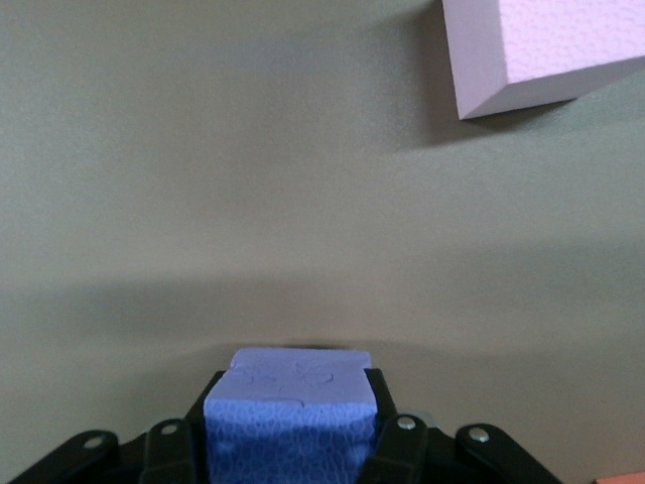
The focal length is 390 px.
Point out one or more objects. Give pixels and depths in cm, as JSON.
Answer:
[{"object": "pink block", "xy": [545, 45], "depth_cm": 12.3}, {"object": "purple block", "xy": [290, 422], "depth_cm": 11.8}]

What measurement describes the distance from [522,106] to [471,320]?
107 millimetres

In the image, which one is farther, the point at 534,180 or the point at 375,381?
the point at 534,180

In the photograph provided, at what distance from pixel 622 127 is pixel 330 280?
160mm

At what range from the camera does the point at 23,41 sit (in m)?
0.195

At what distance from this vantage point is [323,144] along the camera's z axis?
7.62 inches

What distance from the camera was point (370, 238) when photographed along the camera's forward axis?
198 millimetres

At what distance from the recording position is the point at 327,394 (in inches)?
4.93

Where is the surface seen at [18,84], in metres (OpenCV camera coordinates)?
(-0.157, -0.081, 0.198)

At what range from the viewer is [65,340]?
0.703 feet

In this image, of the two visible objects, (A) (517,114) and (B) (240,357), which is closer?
(B) (240,357)

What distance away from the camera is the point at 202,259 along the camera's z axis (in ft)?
0.670

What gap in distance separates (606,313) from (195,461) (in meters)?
0.204

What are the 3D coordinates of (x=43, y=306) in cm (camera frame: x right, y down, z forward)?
(-15.5, 3.4, 21.2)

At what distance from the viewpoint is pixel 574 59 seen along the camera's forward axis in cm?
12.3

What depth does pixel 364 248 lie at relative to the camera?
0.654ft

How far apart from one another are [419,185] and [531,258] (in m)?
0.068
